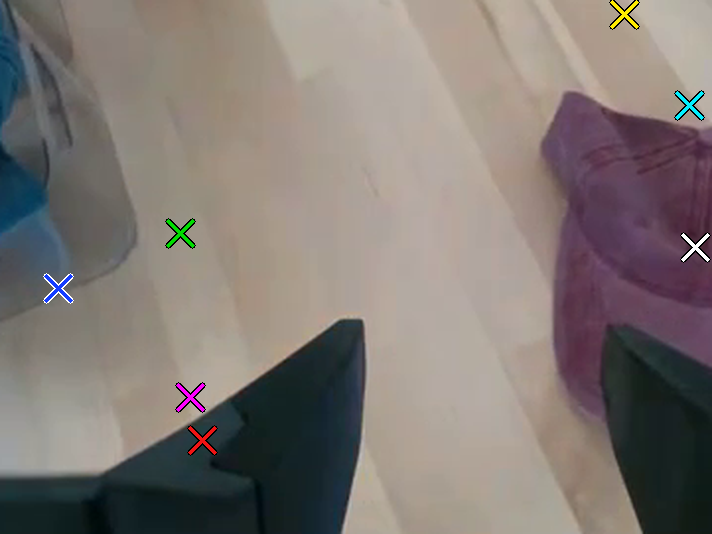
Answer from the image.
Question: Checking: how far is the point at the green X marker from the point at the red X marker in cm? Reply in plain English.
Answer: My estimate is 39.9 cm.

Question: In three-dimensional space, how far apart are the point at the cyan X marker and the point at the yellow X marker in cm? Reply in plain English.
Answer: Just about 8.2 cm.

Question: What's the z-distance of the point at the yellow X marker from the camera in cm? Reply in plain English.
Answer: Looks like 42.5 cm.

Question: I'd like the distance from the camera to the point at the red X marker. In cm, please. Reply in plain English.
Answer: The depth is 6.8 cm.

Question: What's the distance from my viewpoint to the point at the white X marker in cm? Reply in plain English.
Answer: 33.9 cm, roughly.

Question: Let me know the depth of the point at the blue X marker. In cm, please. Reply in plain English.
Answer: 45.9 cm from the camera.

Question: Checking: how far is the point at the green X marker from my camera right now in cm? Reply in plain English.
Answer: Roughly 45.1 cm from the viewpoint.

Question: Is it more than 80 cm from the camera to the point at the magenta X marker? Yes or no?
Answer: No.

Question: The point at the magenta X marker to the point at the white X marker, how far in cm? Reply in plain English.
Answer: Around 31.7 cm.

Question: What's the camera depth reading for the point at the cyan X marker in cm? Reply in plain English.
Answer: 39.7 cm, roughly.

